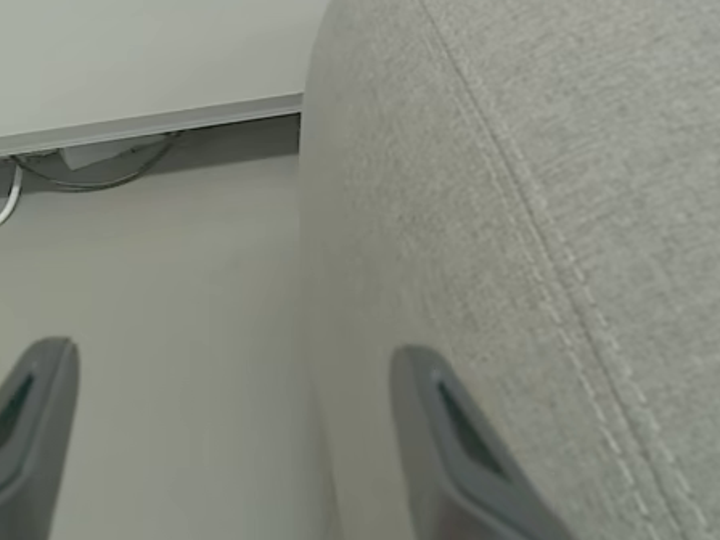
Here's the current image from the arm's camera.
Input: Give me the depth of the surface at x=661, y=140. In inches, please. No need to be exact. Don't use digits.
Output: Eight inches.
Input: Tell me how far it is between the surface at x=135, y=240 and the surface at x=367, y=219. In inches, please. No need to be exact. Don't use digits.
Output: Eighteen inches.
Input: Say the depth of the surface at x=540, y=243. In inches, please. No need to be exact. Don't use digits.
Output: Eight inches.
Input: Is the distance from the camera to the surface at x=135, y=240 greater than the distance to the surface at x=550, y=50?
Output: Yes.
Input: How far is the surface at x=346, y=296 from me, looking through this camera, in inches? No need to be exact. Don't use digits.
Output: Twelve inches.
